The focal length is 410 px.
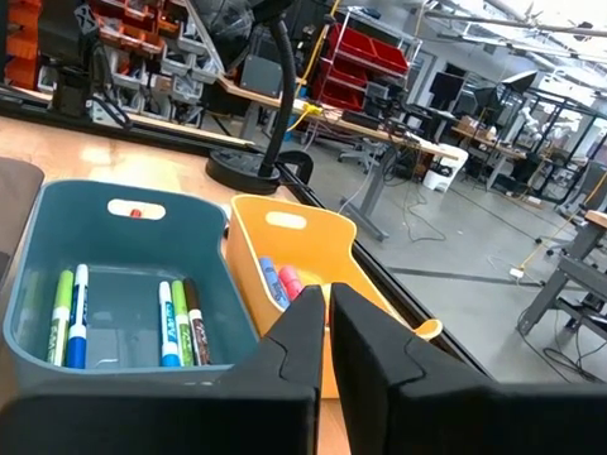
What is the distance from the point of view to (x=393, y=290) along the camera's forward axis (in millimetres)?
495

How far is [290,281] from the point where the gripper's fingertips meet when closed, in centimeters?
28.5

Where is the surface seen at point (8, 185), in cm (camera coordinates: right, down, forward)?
(-22.7, -3.3, 30.0)

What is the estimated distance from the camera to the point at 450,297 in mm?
2732

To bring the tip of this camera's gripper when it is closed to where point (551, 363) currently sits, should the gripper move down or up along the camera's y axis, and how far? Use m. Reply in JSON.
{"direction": "down", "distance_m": 0.766}

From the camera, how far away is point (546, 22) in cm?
485.2

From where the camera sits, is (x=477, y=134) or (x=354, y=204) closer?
(x=354, y=204)

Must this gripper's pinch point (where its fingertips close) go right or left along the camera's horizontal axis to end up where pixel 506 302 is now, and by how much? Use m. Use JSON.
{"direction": "right", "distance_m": 1.442}

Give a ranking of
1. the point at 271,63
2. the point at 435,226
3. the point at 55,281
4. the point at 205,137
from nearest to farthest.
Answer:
the point at 55,281
the point at 205,137
the point at 271,63
the point at 435,226

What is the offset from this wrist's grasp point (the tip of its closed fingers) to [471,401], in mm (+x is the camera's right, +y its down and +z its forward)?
(11, -2, -69)

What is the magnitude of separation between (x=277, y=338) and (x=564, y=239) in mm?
5199

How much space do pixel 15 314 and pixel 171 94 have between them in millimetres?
2572

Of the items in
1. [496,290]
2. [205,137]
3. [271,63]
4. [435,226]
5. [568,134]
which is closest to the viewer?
[205,137]

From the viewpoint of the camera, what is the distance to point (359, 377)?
0.249 ft

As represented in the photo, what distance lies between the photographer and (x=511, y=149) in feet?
16.590

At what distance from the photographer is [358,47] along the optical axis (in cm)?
337.1

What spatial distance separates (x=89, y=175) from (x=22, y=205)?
0.225 metres

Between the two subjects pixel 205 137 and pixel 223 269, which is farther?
pixel 205 137

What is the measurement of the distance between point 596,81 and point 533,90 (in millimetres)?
662

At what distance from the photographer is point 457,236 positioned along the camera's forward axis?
152.15 inches

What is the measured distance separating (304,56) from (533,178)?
137.69 inches

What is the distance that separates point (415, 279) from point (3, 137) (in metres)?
2.577

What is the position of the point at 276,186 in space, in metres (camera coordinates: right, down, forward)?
(-0.046, -0.068, 0.677)

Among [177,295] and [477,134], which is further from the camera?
[477,134]

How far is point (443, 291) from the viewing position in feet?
9.146

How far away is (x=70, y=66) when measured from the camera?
60.1 centimetres

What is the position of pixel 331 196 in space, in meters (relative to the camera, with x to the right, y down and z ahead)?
(0.240, -0.265, 3.538)
